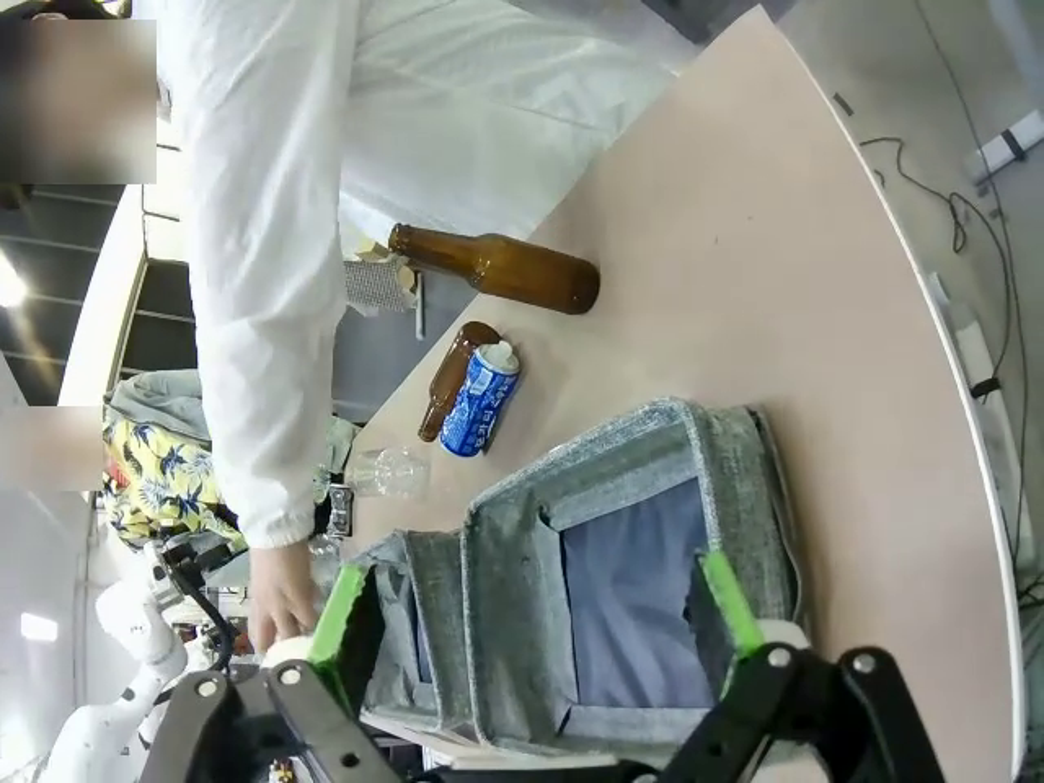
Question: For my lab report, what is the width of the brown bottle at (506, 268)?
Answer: Roughly 5.1 centimeters.

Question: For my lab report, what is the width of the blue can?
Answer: Roughly 4.8 centimeters.

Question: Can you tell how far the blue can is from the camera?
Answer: Roughly 61.9 centimeters.

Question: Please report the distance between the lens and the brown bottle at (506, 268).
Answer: Roughly 49.1 centimeters.

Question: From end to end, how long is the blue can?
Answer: Roughly 14.1 centimeters.

